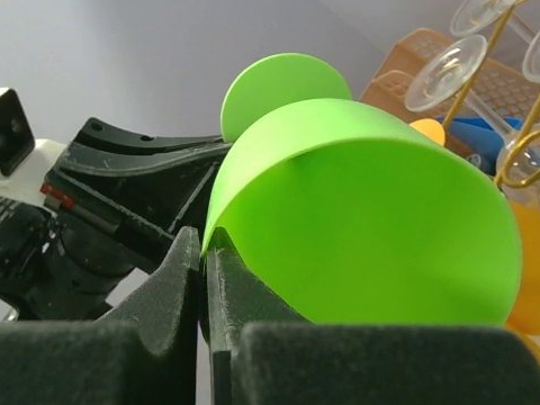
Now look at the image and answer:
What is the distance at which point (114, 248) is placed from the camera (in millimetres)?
283

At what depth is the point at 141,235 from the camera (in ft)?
0.94

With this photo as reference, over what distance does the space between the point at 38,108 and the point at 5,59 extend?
105 millimetres

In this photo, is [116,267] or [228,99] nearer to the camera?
[228,99]

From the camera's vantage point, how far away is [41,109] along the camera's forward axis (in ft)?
2.67

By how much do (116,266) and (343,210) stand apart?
187 millimetres

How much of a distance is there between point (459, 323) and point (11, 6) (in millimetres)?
912

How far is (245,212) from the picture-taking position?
0.535 ft

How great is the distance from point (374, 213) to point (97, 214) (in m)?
0.17

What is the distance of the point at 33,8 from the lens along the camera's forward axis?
81.0 centimetres

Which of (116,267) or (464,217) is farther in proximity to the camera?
(116,267)

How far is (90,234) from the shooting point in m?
0.28

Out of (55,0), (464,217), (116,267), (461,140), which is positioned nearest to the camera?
(464,217)

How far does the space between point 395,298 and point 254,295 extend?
84 millimetres

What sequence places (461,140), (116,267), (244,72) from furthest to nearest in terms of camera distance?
(461,140)
(116,267)
(244,72)

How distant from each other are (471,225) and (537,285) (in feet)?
0.82

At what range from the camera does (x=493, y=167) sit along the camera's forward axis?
2.207ft

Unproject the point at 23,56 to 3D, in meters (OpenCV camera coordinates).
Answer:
(-0.437, -0.258, 0.807)

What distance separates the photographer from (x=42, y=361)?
3.2 centimetres

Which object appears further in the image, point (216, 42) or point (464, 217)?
point (216, 42)

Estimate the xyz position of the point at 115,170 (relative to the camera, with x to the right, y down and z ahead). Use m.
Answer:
(-0.088, -0.018, 0.268)

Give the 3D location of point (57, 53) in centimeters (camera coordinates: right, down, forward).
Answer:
(-37.9, -26.6, 82.3)

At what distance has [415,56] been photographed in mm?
814
